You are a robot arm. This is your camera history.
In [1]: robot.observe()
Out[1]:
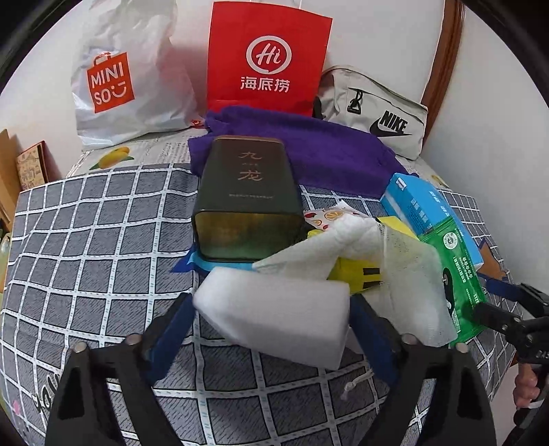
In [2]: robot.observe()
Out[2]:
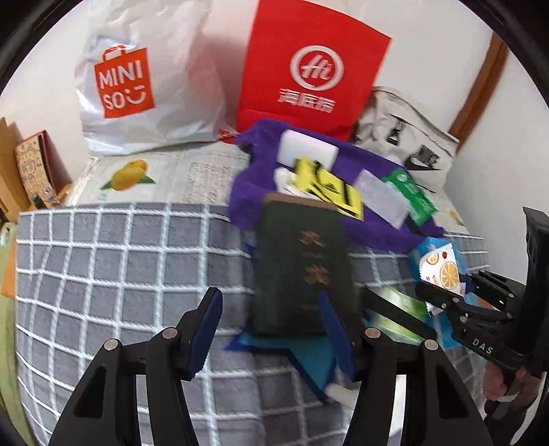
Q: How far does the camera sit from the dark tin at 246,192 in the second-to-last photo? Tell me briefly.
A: Looks like 14.7 cm.
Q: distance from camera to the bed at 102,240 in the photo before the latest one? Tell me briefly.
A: About 16.6 cm.
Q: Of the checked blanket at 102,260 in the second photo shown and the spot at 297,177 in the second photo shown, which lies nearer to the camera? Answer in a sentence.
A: The closer one is the checked blanket at 102,260 in the second photo shown.
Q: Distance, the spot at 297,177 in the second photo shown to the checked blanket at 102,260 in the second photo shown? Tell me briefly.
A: I'd say 23.7 cm.
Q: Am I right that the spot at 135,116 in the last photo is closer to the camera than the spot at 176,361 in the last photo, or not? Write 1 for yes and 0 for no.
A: 0
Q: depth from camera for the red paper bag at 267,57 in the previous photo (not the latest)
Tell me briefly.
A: Roughly 28.8 cm from the viewpoint.
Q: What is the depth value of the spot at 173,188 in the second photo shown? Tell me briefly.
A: I'd say 24.9 cm.
